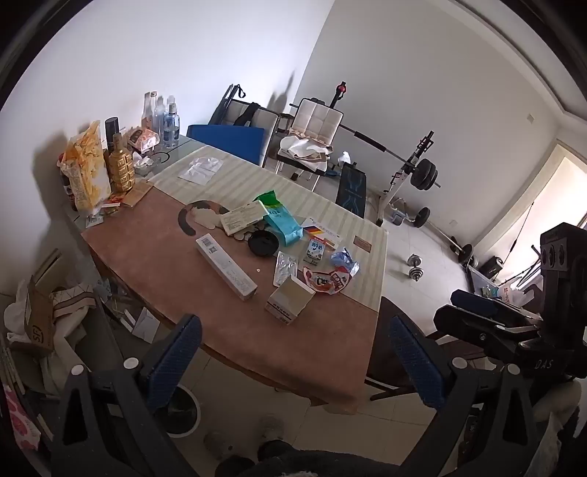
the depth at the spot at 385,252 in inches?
32.5 in
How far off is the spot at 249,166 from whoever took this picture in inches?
35.1 in
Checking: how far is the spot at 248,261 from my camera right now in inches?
24.1 in
